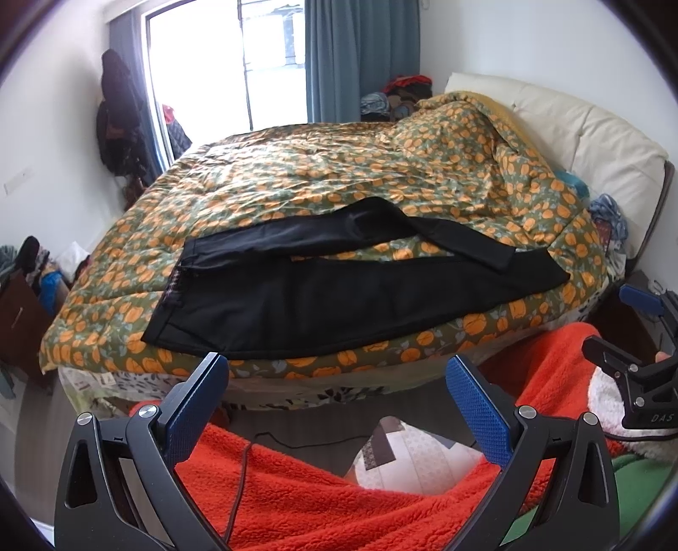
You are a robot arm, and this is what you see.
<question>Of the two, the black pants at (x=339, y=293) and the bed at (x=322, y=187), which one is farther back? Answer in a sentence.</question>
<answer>Of the black pants at (x=339, y=293) and the bed at (x=322, y=187), the more distant from the viewpoint is the bed.</answer>
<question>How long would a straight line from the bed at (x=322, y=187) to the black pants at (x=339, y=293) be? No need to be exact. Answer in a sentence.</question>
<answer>The direct distance between the bed at (x=322, y=187) and the black pants at (x=339, y=293) works out to 50 cm.</answer>
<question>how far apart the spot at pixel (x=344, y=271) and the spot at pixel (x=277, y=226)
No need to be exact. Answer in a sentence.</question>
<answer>In the real scene, the spot at pixel (x=344, y=271) and the spot at pixel (x=277, y=226) are separated by 25 cm, point to point.</answer>
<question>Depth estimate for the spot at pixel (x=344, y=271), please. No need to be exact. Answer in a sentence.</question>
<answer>The camera is separated from the spot at pixel (x=344, y=271) by 52 cm.</answer>
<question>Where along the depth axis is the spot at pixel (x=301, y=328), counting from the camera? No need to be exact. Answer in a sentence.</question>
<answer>From the lens, the spot at pixel (x=301, y=328) is about 42 cm away.</answer>
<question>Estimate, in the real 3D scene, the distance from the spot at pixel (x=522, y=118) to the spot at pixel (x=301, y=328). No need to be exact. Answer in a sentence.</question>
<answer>The real-world distance between the spot at pixel (x=522, y=118) and the spot at pixel (x=301, y=328) is approximately 136 cm.</answer>
